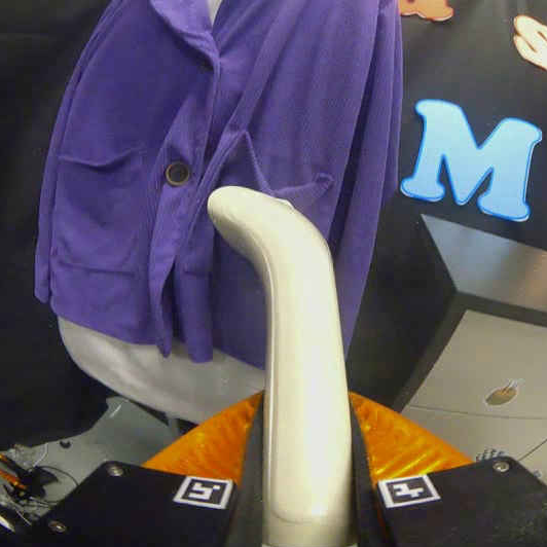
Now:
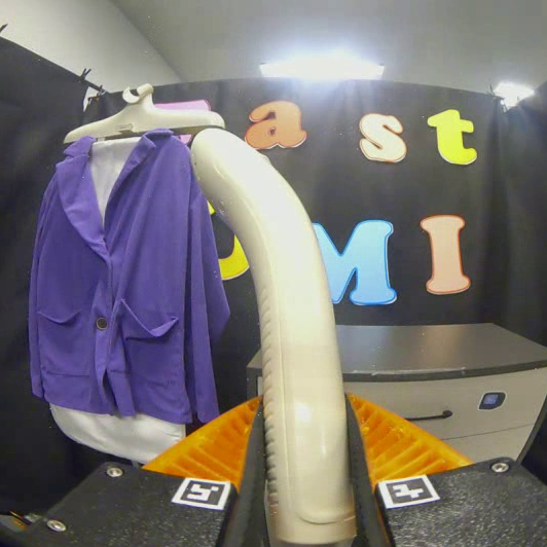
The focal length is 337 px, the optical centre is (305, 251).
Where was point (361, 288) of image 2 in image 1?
[493, 193]
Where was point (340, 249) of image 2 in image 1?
[479, 141]
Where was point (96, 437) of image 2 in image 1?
[124, 378]
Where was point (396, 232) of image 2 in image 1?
[542, 142]
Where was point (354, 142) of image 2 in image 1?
[505, 36]
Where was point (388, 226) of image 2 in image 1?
[536, 132]
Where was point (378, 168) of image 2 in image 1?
[529, 70]
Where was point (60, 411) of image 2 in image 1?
[70, 330]
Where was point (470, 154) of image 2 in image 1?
out of view
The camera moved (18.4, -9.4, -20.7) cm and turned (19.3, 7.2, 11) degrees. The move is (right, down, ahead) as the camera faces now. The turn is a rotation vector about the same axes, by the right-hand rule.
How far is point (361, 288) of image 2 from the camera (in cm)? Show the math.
Match in image 1: (493, 193)
Lens distortion: too large to triangulate
Depth by eye ≈ 101.0 cm
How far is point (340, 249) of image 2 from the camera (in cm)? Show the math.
Match in image 1: (479, 141)
Lens distortion: too large to triangulate
Depth by eye ≈ 103.3 cm
